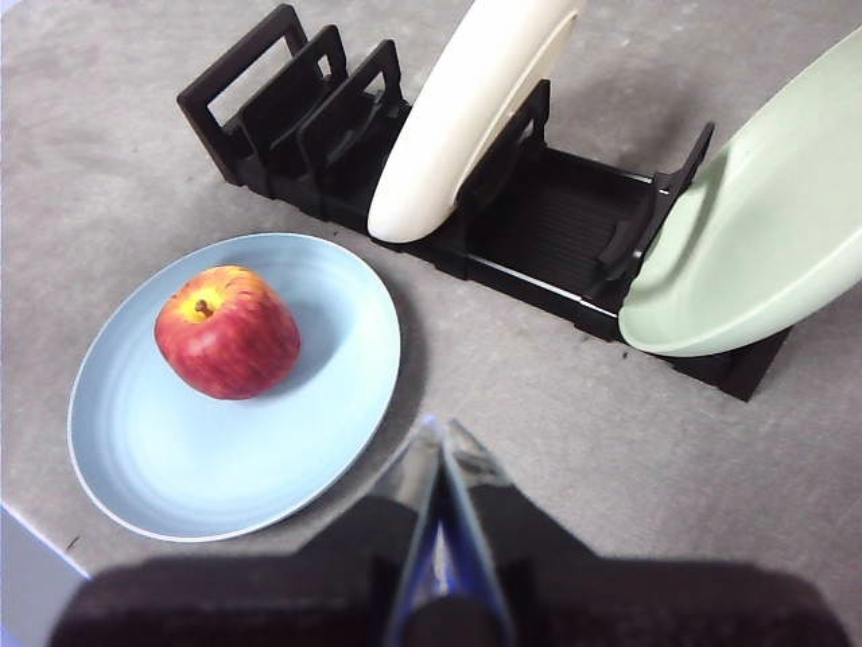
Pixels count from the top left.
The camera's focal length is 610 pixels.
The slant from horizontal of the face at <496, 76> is 85°.
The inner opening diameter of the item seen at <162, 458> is 7.4 inches.
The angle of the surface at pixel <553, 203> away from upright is 89°.
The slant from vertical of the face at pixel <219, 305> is 88°.
